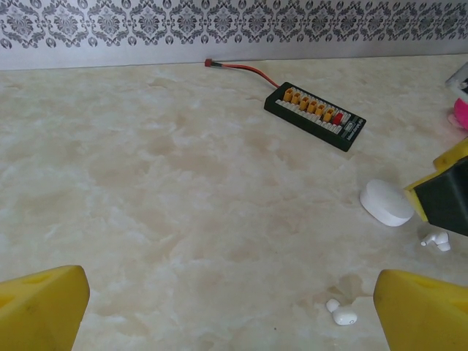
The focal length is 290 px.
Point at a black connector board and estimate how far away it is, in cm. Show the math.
Pixel: (322, 118)
Edge pixels: (271, 93), (356, 136)
Apparent size = sqrt((356 - 271)^2 + (136 - 93)^2) = 95 px
Physical size: about 14.2 cm
Distance = focal length * physical size / apparent size = 290 * 14.2 / 95 = 43.3 cm
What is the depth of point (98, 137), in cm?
38.2
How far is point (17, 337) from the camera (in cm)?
6.7
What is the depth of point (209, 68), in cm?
51.2
